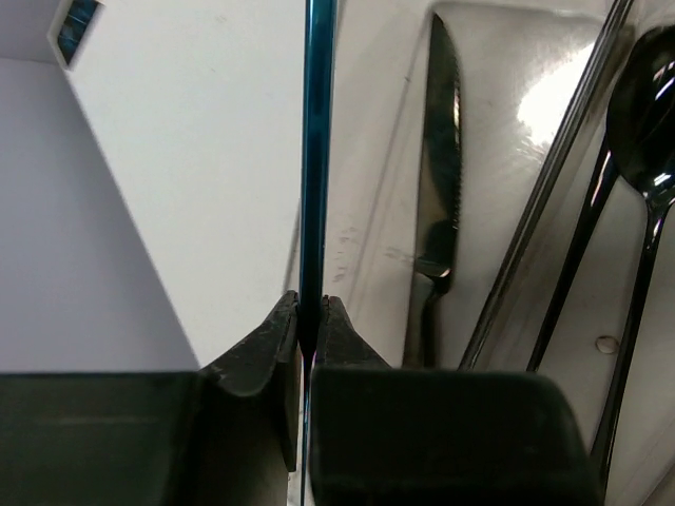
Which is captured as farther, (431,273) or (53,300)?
(53,300)

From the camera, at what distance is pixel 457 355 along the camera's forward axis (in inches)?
7.86

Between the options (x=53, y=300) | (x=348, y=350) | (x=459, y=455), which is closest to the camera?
(x=459, y=455)

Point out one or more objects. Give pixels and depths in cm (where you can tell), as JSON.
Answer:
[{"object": "dark serrated knife", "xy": [438, 158], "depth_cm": 18.5}, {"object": "clear organiser tray", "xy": [559, 169]}, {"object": "slim blue utensil", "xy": [316, 158], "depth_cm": 9.5}]

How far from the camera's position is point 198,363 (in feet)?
1.11

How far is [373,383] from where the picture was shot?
34 millimetres

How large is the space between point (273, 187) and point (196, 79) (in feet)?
0.29

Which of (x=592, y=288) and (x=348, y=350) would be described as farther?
(x=592, y=288)

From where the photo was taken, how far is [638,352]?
0.16 m

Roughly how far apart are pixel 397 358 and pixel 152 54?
256 mm

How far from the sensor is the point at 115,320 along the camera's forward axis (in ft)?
1.10

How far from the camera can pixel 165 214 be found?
0.31 m

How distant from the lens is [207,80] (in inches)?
10.12

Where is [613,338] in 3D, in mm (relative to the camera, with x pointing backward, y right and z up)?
(-161, 112, -32)

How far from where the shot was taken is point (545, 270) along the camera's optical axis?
170 mm

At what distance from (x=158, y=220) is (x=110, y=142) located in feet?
0.26

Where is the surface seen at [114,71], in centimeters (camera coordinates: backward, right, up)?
(-30.8, -16.2, 14.0)

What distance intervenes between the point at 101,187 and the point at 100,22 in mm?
133
